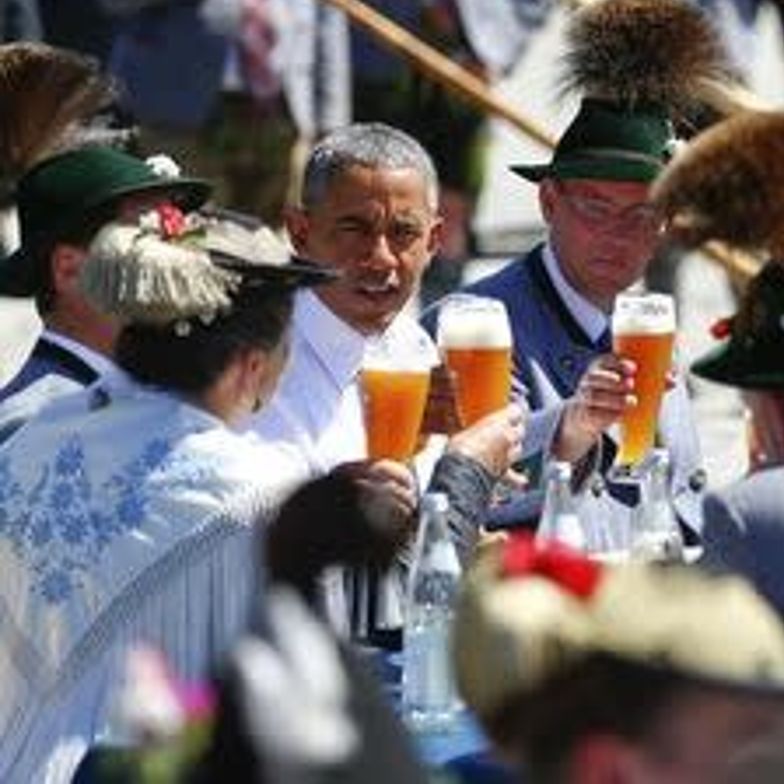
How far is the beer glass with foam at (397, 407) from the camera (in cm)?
1143.0
